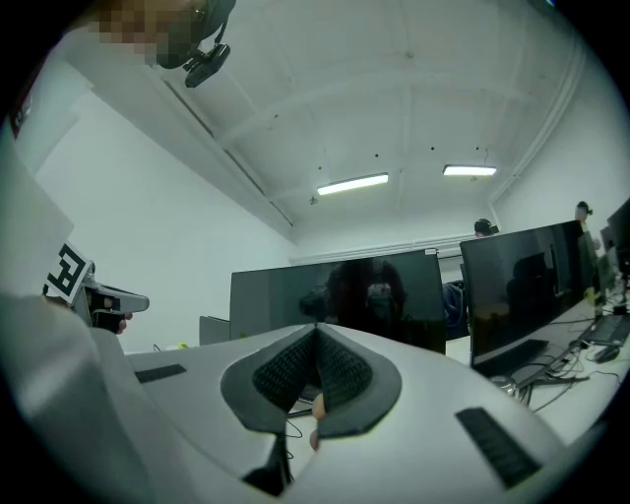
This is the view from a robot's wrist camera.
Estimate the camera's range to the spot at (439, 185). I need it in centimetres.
242.6 cm
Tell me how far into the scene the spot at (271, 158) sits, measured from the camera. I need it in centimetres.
231.8 cm
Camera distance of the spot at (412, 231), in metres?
2.777 m
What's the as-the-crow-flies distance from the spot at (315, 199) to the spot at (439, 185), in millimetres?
2627 mm
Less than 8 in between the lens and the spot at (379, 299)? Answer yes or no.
no
